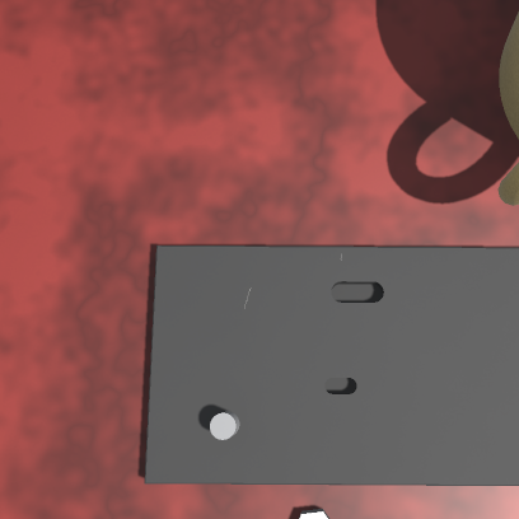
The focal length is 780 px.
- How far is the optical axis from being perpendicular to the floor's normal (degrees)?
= 80
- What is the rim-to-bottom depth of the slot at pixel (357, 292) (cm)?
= 0.8
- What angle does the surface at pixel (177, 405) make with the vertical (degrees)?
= 90
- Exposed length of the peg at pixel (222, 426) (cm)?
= 1.2
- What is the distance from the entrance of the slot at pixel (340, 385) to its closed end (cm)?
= 0.7
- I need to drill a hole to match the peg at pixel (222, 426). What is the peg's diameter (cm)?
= 0.9
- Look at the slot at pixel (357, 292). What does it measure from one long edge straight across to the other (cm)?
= 0.8
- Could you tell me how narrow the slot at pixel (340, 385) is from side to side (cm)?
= 0.6
